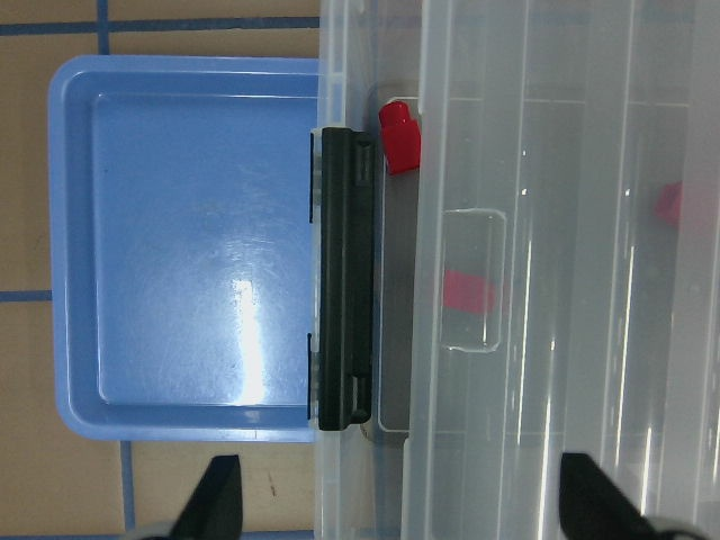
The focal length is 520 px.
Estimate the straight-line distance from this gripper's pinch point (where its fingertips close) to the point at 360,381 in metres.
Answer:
0.159

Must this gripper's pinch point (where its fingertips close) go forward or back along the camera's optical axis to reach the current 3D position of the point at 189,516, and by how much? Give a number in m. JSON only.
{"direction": "back", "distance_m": 0.048}

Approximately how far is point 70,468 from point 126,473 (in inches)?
2.13

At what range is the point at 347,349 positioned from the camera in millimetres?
313

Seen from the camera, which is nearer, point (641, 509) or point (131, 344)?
point (641, 509)

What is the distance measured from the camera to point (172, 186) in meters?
0.475

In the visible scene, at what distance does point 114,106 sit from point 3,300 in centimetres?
20.8

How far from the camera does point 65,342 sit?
45.7cm

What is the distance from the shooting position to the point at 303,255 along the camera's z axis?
47.9 centimetres

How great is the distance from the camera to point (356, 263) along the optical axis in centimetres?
31.4

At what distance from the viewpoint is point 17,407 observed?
0.489 metres

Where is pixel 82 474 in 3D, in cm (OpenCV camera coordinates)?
(-26.8, 19.5, 49.4)

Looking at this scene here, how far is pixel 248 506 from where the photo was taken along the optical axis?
0.497 m

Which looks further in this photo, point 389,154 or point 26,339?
point 26,339

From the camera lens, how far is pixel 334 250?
12.17 inches

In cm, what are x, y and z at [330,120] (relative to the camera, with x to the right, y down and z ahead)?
(-2.0, -8.8, 30.8)

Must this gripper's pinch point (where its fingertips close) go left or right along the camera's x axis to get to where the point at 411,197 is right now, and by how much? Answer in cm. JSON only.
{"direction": "right", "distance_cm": 3.1}

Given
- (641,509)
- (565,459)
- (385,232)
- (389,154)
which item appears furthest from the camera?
(385,232)

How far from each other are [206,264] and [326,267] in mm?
210

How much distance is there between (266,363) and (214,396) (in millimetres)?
58

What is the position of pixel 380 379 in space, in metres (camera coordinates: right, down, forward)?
(0.015, 0.103, 0.487)

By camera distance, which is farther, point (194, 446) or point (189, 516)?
point (194, 446)

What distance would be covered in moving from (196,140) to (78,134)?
101mm

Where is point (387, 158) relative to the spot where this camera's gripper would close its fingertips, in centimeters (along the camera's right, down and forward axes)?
(0.8, -15.3, 28.0)

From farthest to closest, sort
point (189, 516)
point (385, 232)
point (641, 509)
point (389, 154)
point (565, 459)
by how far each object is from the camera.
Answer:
1. point (385, 232)
2. point (389, 154)
3. point (641, 509)
4. point (565, 459)
5. point (189, 516)

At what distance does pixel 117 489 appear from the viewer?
495 millimetres

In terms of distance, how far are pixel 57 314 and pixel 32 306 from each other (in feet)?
0.161
